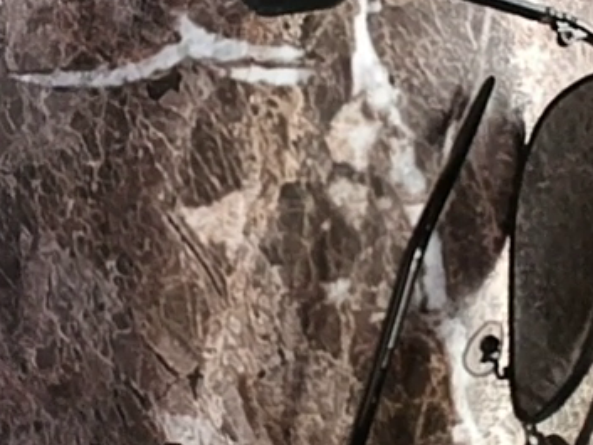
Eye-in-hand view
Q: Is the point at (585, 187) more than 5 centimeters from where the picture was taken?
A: yes
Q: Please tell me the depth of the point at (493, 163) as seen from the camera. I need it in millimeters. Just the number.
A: 123
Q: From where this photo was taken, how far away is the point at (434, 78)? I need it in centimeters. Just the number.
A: 12.2
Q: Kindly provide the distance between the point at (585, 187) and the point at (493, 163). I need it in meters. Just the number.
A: 0.035
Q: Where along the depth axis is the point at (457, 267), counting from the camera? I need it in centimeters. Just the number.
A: 12.5
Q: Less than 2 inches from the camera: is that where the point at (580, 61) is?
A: no
